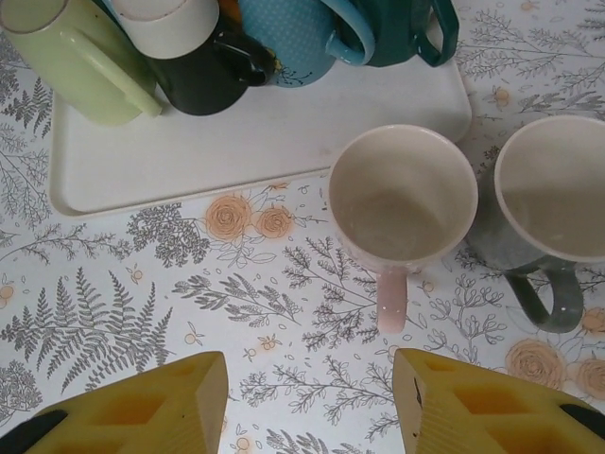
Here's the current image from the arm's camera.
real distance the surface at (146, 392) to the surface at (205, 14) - 28 centimetres
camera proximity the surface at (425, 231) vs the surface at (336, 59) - the surface at (425, 231)
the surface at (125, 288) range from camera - 31 centimetres
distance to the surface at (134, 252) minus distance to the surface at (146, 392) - 25 centimetres
